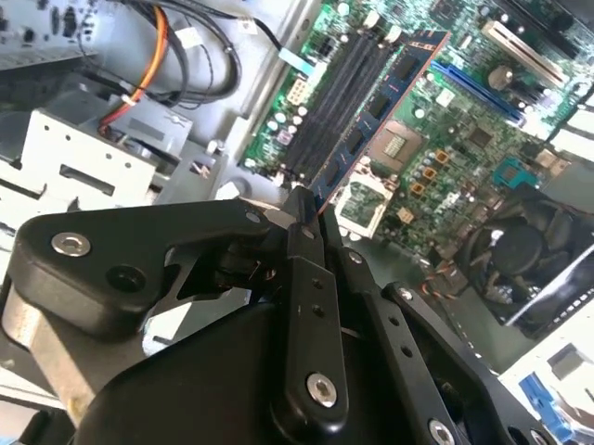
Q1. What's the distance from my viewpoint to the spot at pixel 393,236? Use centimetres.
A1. 38.7 centimetres.

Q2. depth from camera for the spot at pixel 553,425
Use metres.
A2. 0.347 metres.

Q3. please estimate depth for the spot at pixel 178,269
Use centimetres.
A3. 9.1 centimetres.

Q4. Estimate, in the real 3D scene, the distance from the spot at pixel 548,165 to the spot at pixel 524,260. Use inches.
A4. 4.3 inches.

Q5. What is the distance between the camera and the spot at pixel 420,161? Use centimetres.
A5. 35.2 centimetres.

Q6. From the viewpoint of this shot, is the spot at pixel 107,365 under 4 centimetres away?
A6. No.

